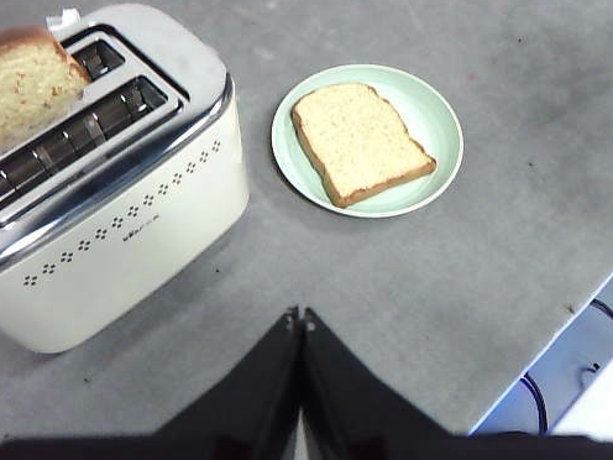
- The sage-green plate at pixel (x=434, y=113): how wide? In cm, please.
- Somewhere near 20.7 centimetres.
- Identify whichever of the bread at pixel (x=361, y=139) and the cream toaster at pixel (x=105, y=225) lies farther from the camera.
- The farther one is the bread.
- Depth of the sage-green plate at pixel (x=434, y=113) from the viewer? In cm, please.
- It's roughly 63.7 centimetres from the lens.
